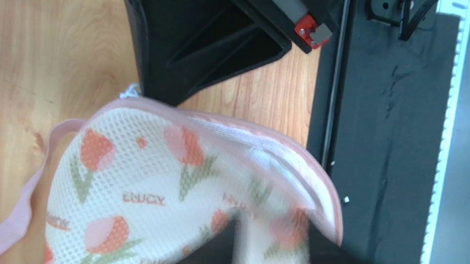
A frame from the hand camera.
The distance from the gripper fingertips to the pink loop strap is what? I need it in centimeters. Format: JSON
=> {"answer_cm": 20.7}
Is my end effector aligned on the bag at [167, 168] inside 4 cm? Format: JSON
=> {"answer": false}
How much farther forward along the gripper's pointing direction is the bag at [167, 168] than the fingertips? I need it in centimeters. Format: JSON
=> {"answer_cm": 2.6}
